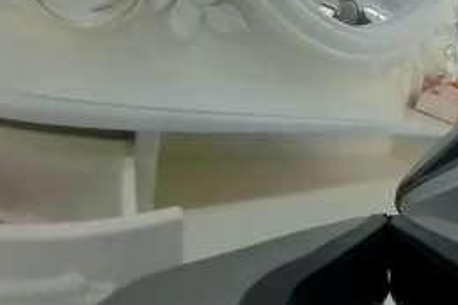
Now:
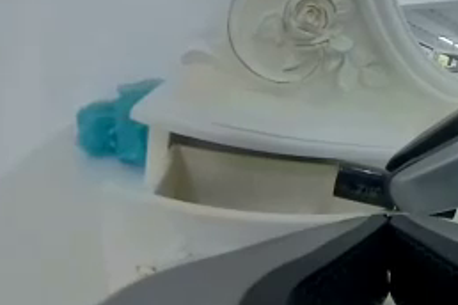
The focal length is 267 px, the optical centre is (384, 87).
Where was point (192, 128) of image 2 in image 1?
moved
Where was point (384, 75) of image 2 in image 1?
[240, 19]
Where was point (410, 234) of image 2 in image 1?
on the gripper
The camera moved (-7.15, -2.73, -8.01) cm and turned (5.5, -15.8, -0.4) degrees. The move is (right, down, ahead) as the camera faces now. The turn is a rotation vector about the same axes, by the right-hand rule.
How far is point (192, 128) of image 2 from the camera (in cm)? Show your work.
In image 1: it moved, so can't triangulate
Depth by eye ~ 14.4 cm
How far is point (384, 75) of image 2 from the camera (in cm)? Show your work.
In image 1: (240, 19)
Lens distortion: too large to triangulate
Depth by eye ~ 36.3 cm
